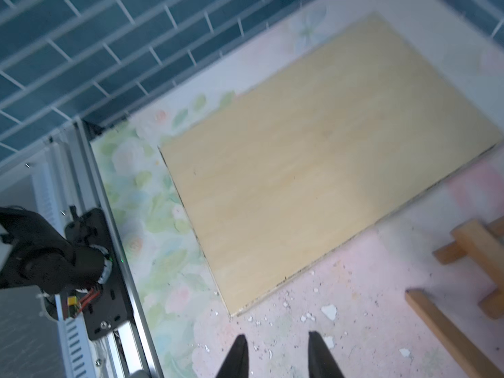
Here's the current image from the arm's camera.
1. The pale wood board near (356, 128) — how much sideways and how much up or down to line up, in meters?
0.134 m right / 0.034 m up.
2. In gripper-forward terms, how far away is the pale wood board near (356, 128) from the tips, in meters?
0.331 m.
